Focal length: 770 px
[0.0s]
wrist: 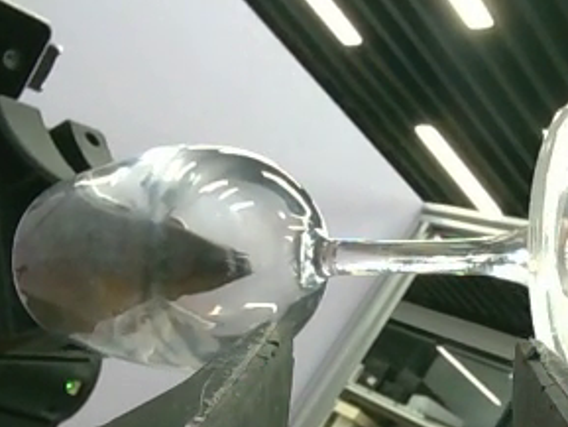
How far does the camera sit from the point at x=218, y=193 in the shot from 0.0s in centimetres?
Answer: 21.8 centimetres
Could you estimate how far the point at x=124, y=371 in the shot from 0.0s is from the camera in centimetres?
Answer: 83.2 centimetres
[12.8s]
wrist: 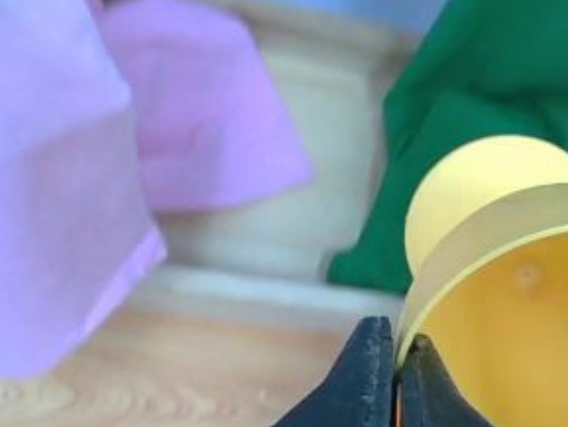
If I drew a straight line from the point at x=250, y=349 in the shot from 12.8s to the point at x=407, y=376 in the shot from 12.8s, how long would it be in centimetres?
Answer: 43.6 centimetres
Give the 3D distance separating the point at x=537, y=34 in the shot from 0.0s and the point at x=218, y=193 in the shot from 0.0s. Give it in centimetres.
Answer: 247.2 centimetres
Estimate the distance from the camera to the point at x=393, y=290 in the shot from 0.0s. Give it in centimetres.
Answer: 100.2 centimetres
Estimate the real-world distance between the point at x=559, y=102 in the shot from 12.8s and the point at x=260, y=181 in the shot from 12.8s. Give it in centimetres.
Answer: 22.3 centimetres
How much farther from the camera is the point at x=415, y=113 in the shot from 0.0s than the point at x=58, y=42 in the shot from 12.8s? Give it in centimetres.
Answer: 327.4 centimetres
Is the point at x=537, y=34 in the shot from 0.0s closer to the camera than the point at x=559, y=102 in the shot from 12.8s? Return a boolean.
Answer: false
